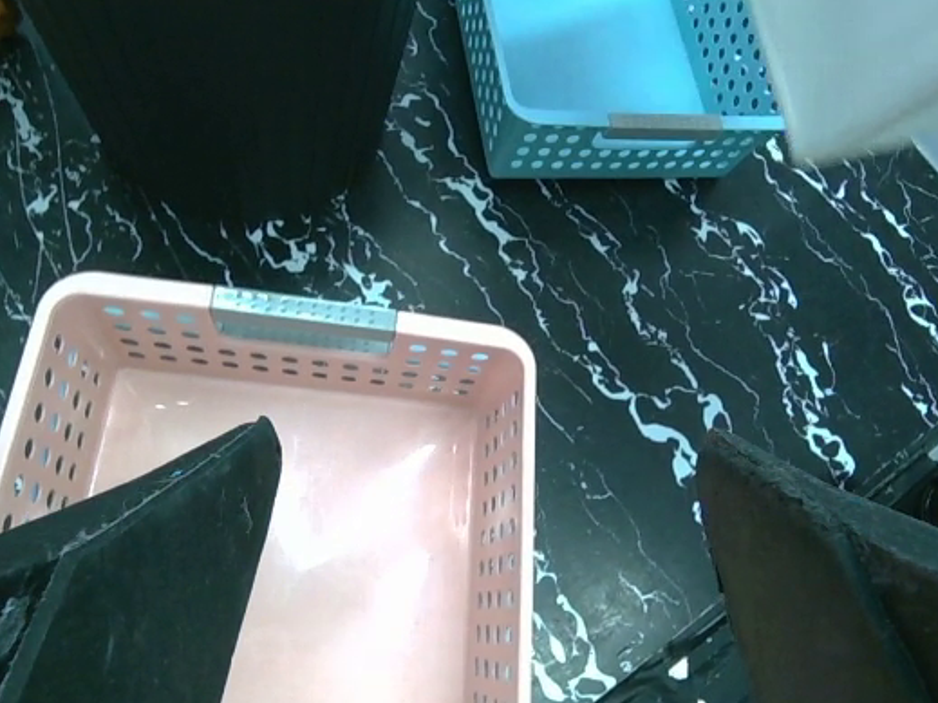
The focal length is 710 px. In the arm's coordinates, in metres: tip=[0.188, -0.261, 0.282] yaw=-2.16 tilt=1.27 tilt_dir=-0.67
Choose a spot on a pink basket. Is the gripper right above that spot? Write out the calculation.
Pink basket: pixel (380, 669)
Going straight down, the gripper lands at: (375, 562)
Error right in the picture ~ 0.006 m
Error up in the picture ~ -0.051 m
Picture right, in the arm's axes = (cos(yaw), sin(yaw)) = (cos(-2.16), sin(-2.16)) = (-0.556, -0.831)
Picture up, in the arm's axes = (-sin(yaw), cos(yaw)) = (0.831, -0.556)
Move = error right * picture right + error up * picture up = 0.006 * (-0.556, -0.831) + (-0.051) * (0.831, -0.556) = (-0.046, 0.023) m
Target = tip + move = (0.188, -0.261) + (-0.046, 0.023) = (0.142, -0.238) m
Distance to move = sqrt((-0.046)**2 + 0.023**2) = 0.051 m
Lined up (within 0.02 m)? 0.051 >= 0.02, so no
